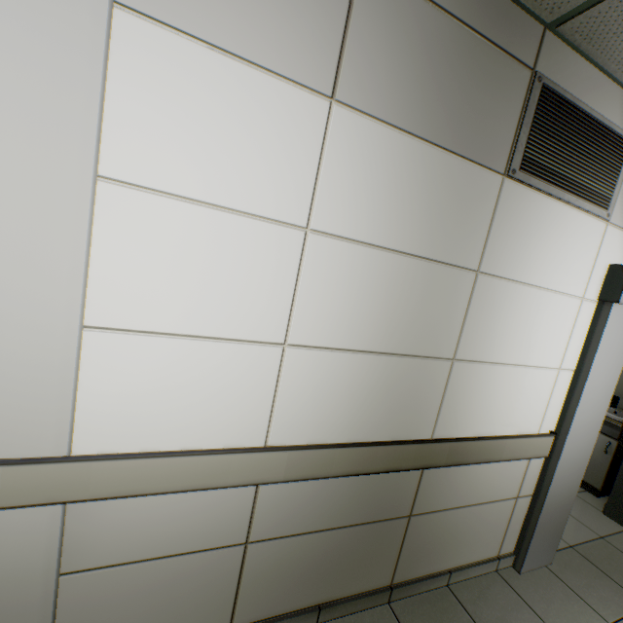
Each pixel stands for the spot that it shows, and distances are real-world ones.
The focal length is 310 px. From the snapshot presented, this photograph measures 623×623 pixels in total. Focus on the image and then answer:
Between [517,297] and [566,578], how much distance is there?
7.74 ft

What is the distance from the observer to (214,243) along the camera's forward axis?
45.9 inches

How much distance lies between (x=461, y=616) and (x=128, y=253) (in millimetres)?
2801

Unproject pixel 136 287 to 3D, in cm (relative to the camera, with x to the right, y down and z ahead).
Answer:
(-62, -8, 110)

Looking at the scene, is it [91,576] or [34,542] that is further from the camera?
[91,576]

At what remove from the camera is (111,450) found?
1.19m

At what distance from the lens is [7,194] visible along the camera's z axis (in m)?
0.90

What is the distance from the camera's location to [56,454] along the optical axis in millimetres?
1090

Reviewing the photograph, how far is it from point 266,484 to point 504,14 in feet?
7.83

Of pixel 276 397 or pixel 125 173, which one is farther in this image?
pixel 276 397

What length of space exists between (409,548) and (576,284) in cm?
200

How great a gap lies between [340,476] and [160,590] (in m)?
0.93

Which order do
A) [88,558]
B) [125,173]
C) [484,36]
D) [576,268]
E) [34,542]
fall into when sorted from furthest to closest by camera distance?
[576,268] → [484,36] → [88,558] → [34,542] → [125,173]

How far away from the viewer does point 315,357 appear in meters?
1.43

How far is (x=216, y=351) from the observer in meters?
1.25

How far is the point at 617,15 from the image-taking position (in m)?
1.36

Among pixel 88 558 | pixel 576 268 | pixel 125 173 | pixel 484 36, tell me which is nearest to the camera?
pixel 125 173

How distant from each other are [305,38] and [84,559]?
2163 mm

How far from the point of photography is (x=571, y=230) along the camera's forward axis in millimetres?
1890

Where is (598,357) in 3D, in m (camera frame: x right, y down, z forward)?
(1.97, 0.32, 2.14)

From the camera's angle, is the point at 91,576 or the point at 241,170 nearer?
the point at 241,170

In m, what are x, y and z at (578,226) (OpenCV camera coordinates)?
(1.63, -0.52, 1.91)

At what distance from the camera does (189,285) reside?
116 centimetres
